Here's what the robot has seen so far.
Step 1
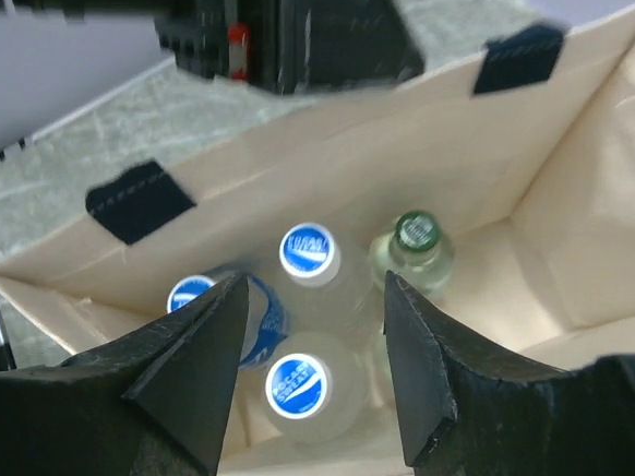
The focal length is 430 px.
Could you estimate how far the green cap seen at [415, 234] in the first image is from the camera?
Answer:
~25.8 cm
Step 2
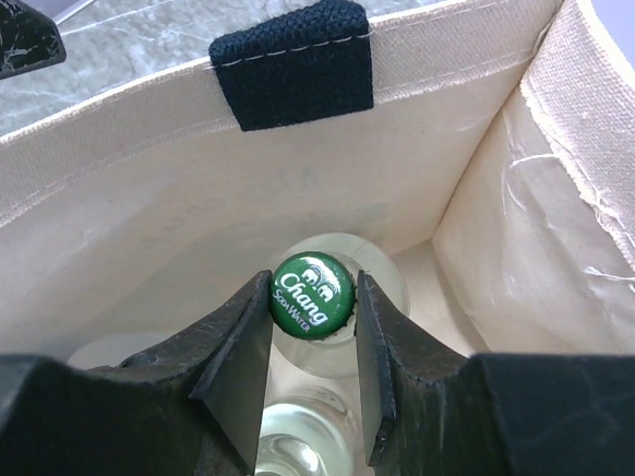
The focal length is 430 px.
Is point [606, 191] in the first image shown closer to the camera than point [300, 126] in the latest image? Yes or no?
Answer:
no
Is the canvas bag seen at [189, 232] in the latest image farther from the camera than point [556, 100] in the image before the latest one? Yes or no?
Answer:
no
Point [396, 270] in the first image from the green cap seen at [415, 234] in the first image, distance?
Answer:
~3.3 cm
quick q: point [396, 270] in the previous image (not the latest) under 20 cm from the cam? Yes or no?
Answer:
no
